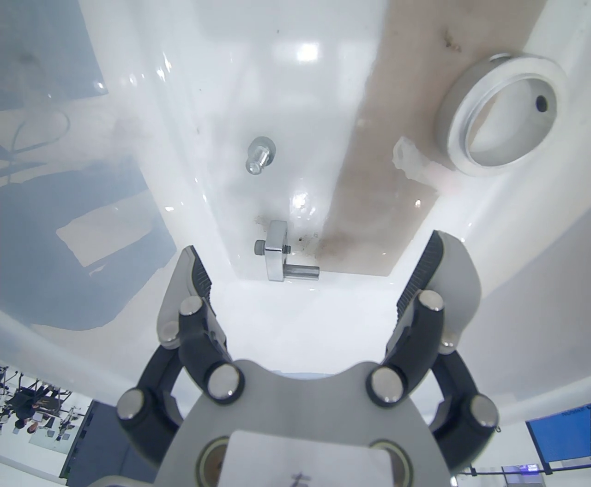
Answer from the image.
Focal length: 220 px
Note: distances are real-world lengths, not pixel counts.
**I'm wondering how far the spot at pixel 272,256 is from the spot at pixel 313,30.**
Roughly 10.1 cm.

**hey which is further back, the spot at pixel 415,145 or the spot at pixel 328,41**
The spot at pixel 415,145.

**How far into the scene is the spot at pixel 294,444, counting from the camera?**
Roughly 4.6 cm.

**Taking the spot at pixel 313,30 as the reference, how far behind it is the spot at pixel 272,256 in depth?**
Roughly 4.8 cm.

